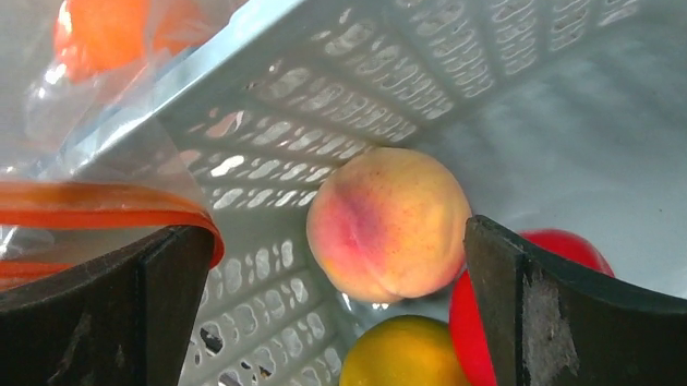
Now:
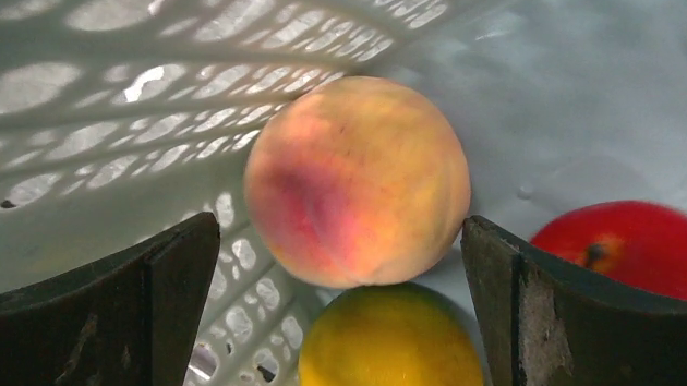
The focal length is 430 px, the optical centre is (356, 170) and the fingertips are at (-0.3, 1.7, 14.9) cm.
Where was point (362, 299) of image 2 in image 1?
[388, 323]
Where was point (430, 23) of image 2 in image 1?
[442, 116]
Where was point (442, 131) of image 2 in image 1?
[447, 179]
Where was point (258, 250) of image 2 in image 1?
[310, 289]
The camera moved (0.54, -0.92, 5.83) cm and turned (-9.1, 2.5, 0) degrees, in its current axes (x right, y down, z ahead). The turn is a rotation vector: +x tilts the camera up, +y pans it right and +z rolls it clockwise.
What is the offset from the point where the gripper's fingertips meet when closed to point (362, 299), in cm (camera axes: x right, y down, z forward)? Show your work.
Match in image 1: (388, 323)
Lens distortion: small
With the camera's turn undone = (388, 323) rotated by (9.1, -2.5, 0) degrees = (368, 249)
Disparity in y = 249 - 299 = -50 px
Pixels from centre = 249 - 170 = 79 px
Depth = (focal length · move down - pixels from centre · move ahead) / disparity = (430 · (-0.92) - 79 · 5.83) / (-50) = (-395.6 - 460.57) / (-50) = -856.17 / (-50) = 17.1 cm
Right of the camera = (x - centre x) · depth / focal length = (362 - 356) · 17.1 / 430 = 0.2 cm
Down from the camera = (y - centre y) · depth / focal length = (299 - 170) · 17.1 / 430 = 5.1 cm
From the fingertips = (right, down, depth) - fingertips = (0.2, 5.1, 17.1) - (-0.3, 1.7, 14.9) = (0.5, 3.4, 2.2) cm
Between the fingers? no
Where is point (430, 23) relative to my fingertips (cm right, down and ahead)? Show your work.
Match in image 1: (442, 116)
Lens distortion: small
With the camera's turn undone = (442, 116) rotated by (9.1, -2.5, 0) degrees = (425, 45)
Disparity in y = 45 - 23 = 22 px
Pixels from centre = 45 - 170 = -125 px
Depth = (focal length · move down - pixels from centre · move ahead) / disparity = (430 · (-0.92) - (-125) · 5.83) / 22 = (-395.6 - (-728.75)) / 22 = 333.15 / 22 = 15.1 cm
Right of the camera = (x - centre x) · depth / focal length = (430 - 356) · 15.1 / 430 = 2.6 cm
Down from the camera = (y - centre y) · depth / focal length = (23 - 170) · 15.1 / 430 = -5.2 cm
From the fingertips = (right, down, depth) - fingertips = (2.6, -5.2, 15.1) - (-0.3, 1.7, 14.9) = (2.9, -6.9, 0.2) cm
Between the fingers? no
